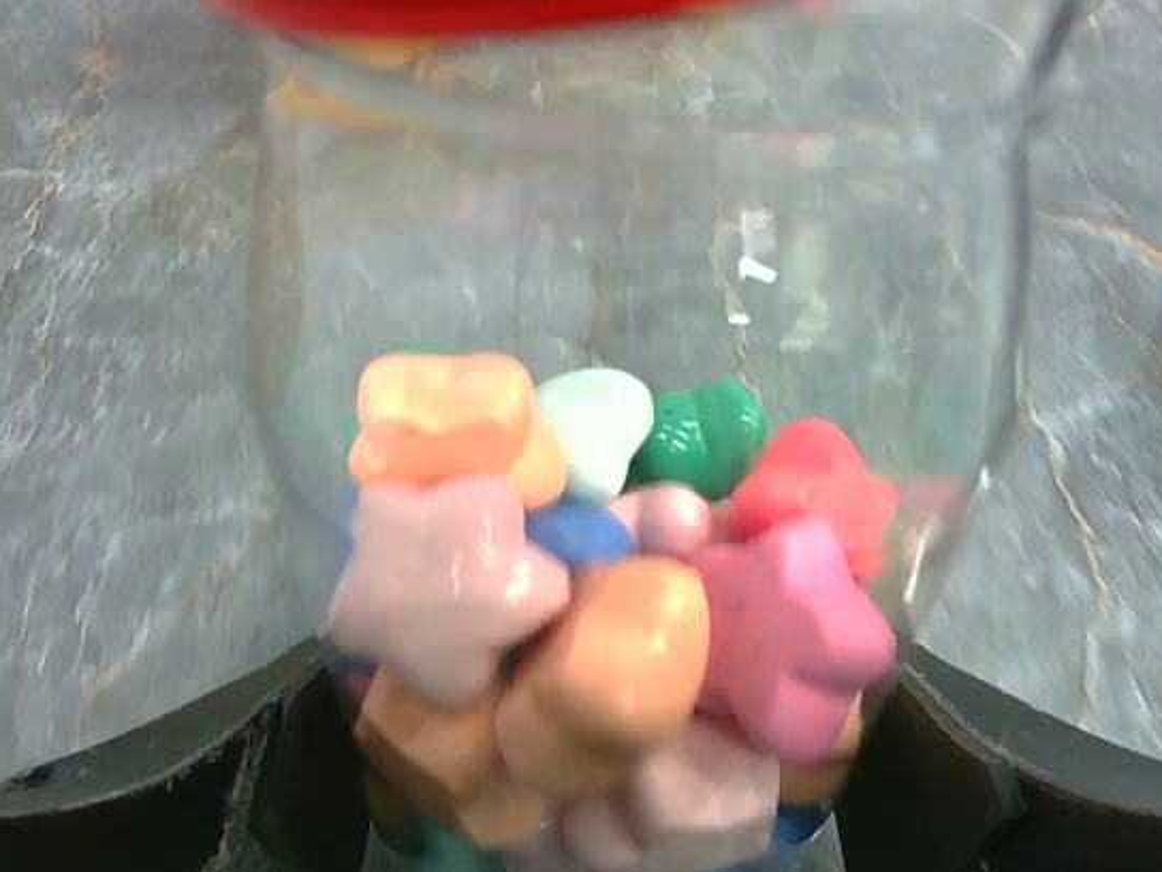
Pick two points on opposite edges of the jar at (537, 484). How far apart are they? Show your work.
True size ≈ 15.6 cm
Endpoints: (278, 484), (981, 484)
Apparent size = 981 − 278 = 703 px
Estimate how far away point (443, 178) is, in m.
0.239
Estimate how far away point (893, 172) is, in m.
0.250
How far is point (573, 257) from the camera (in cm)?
22.3
